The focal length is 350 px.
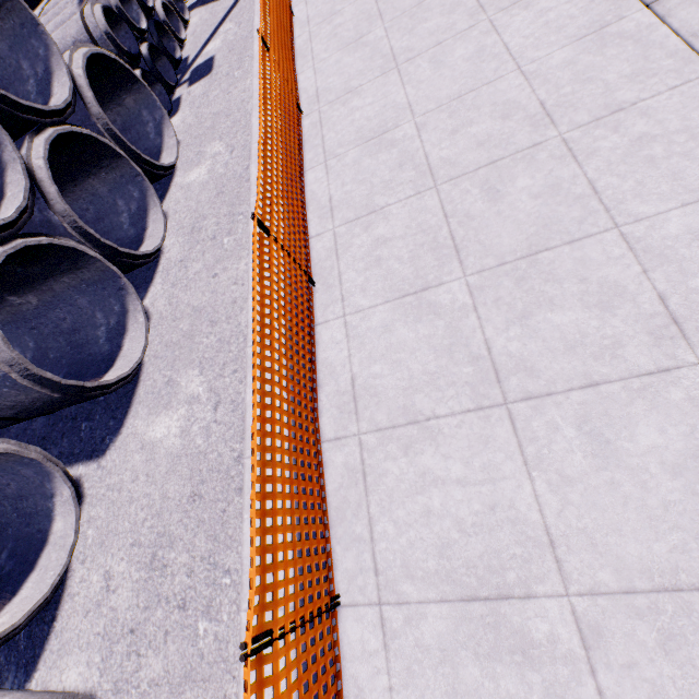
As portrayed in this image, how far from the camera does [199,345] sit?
462 cm

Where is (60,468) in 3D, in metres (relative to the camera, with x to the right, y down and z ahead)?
(-3.55, 1.46, 4.30)

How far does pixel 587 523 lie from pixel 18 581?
5926mm

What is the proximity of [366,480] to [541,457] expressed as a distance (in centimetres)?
135

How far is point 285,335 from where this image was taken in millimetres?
3016

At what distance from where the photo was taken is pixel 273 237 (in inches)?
129

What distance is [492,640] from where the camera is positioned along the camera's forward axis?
2248 mm

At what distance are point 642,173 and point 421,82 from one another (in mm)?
3035

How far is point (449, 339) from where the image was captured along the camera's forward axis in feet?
10.3

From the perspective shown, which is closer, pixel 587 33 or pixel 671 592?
pixel 671 592

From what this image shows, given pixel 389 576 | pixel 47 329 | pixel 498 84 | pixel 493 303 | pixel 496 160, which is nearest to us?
pixel 389 576

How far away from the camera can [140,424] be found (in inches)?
177

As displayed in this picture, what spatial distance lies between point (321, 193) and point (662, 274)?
12.0ft

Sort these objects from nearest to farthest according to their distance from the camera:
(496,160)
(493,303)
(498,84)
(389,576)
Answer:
(389,576) → (493,303) → (496,160) → (498,84)

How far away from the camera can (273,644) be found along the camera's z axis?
1.92 meters

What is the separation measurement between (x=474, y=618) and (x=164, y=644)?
2.89 m

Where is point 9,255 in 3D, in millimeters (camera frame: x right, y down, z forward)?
(-3913, -1087, 4020)

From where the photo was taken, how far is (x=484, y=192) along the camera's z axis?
3.57 metres

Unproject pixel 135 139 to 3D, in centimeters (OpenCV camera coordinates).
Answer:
(-441, -434, 721)

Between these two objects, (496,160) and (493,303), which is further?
(496,160)

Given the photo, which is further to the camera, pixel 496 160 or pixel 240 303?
pixel 240 303

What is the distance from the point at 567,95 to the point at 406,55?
8.29 ft

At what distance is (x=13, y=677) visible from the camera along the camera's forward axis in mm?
3785
